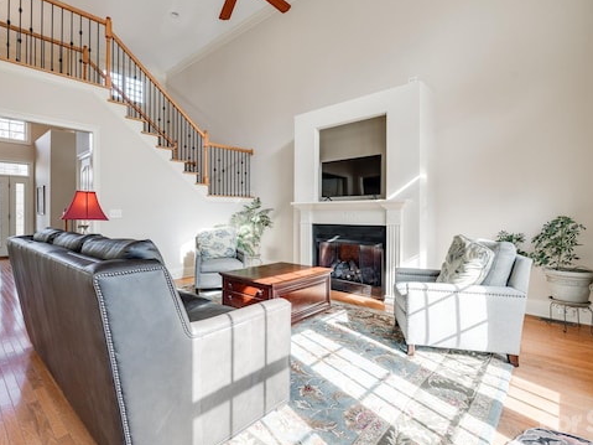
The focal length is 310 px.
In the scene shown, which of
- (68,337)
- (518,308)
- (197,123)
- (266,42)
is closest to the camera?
(68,337)

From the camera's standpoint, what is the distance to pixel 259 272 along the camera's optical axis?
337cm

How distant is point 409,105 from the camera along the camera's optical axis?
3.88m

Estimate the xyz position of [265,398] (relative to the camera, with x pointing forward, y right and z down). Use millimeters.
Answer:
(1646, -172, 918)

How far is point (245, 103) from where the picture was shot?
630 cm

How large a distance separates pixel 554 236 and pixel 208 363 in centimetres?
350

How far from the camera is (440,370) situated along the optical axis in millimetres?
2307

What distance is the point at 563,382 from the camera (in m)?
2.22

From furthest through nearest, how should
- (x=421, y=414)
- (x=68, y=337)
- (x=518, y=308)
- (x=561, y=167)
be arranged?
1. (x=561, y=167)
2. (x=518, y=308)
3. (x=421, y=414)
4. (x=68, y=337)

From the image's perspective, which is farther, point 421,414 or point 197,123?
point 197,123

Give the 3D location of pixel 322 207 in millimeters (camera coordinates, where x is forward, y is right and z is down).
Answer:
(4679, 354, -224)

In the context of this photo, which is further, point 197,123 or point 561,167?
point 197,123

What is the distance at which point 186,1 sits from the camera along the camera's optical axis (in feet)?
18.2

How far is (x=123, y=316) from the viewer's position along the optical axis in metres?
1.03

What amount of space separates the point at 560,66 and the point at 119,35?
749cm

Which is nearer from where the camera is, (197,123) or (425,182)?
(425,182)

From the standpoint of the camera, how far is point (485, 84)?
12.5 feet

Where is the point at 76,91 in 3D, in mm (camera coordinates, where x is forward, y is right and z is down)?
(4108, -3090, -1834)

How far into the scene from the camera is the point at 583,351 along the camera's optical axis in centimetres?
272

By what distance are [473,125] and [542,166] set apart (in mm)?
825

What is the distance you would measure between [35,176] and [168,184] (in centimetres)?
549

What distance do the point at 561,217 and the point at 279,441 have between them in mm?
3419

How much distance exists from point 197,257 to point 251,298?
5.46 ft
